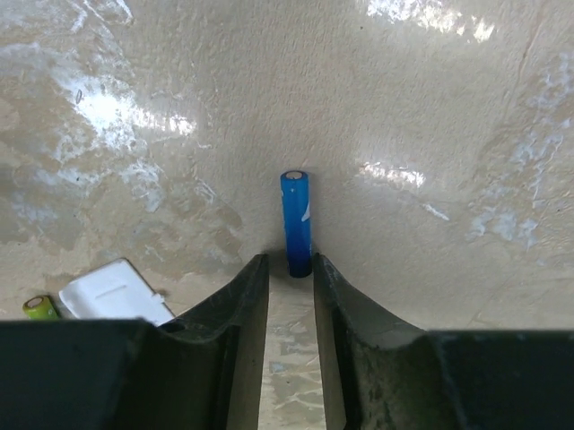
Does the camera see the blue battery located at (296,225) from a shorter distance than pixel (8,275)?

yes

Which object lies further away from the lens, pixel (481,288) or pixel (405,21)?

pixel (481,288)

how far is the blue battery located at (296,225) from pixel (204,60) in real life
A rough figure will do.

approx. 6 centimetres

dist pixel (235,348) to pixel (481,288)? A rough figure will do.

approx. 13 centimetres

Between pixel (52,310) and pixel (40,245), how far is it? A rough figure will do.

approx. 3 centimetres

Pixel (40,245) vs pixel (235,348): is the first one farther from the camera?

yes

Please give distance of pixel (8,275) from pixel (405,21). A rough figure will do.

approx. 19 centimetres

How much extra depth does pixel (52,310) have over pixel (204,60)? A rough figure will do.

approx. 5 centimetres

